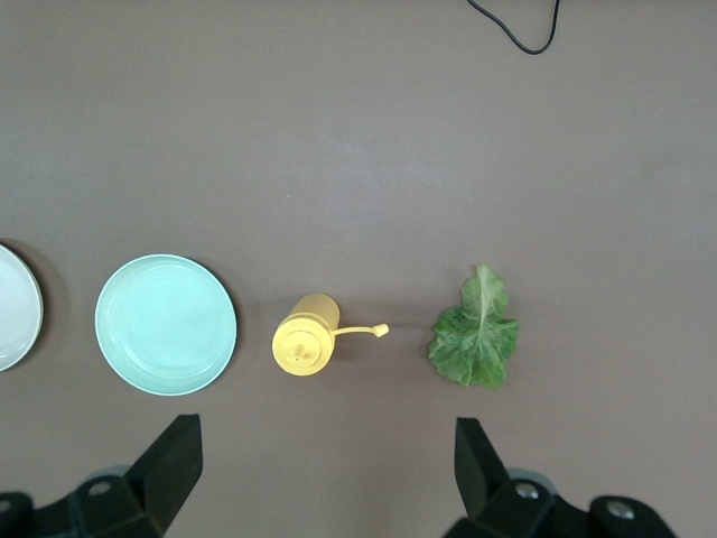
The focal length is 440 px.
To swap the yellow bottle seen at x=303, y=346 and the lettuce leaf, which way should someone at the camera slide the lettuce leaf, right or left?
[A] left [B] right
A
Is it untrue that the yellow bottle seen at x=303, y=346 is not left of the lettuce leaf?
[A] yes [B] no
A
